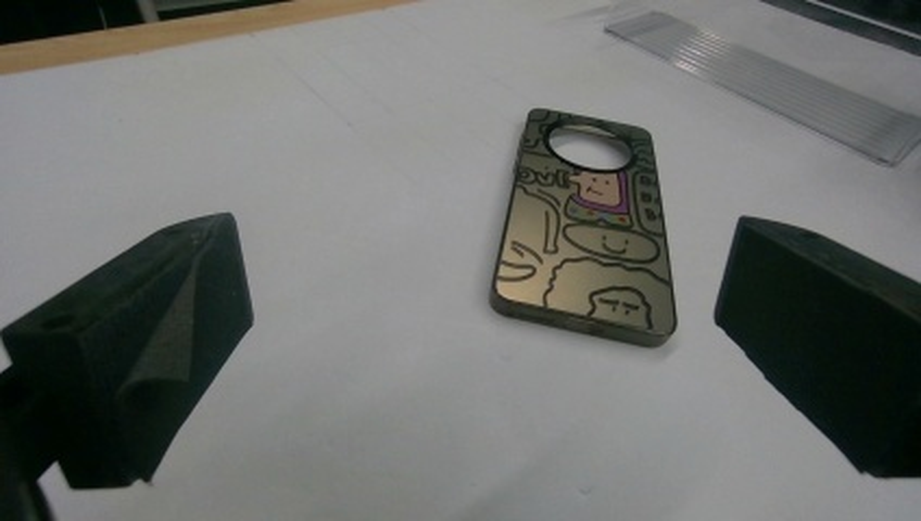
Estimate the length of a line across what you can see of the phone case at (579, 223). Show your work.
Physical span ≈ 7.8 cm
Edges: (508, 210), (666, 241)
Span in pixels = √((666 - 508)² + (241 - 210)²) = 161 px
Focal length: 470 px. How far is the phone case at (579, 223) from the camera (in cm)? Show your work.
Depth = focal length × physical span / span in pixels = 470 × 7.8 / 161 = 22.8 cm
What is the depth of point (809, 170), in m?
0.307
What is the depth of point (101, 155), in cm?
25.2
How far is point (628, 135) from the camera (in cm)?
29.5
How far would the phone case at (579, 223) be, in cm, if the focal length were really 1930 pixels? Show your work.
Depth = focal length × physical span / span in pixels = 1930 × 7.8 / 161 = 93.5 cm
